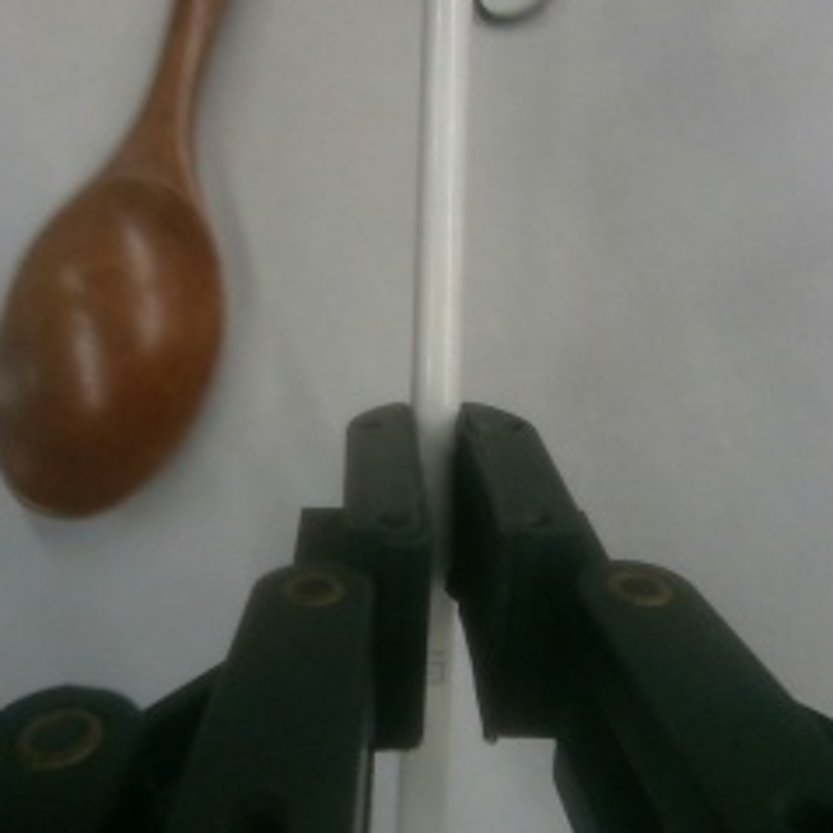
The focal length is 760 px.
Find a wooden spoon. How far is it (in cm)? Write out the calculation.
Location: (113, 313)
Endpoints: (50, 224), (220, 281)
Span in the image = √((220 − 50)² + (281 − 224)²) = 179 px
True span ≈ 3.2 cm
Distance from the camera = focal length × true span ÷ span in the image = 760 × 3.2 ÷ 179 = 13.6 cm
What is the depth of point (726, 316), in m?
0.165
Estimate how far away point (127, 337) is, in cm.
13.6
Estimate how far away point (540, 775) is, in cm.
16.1
